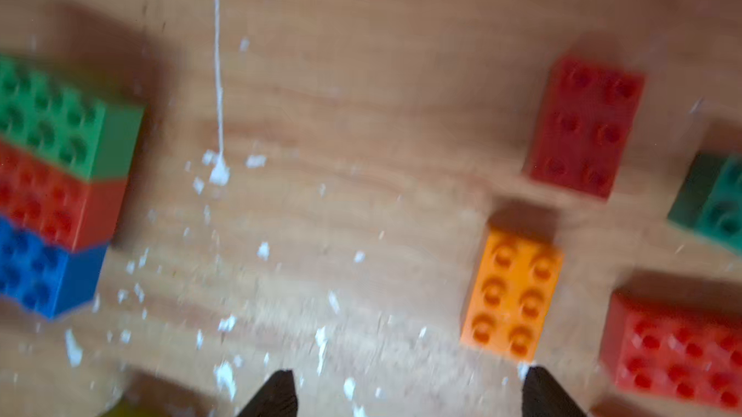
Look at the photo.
To get to the orange brick @ (x=518, y=271), must the blue brick @ (x=29, y=271) move right or left in the picture?
(a) left (b) right

(b)

Considering only width, is the orange brick @ (x=518, y=271) too wide to pass between fingers opened to 0.06 metres?
(a) Yes (b) No

(b)

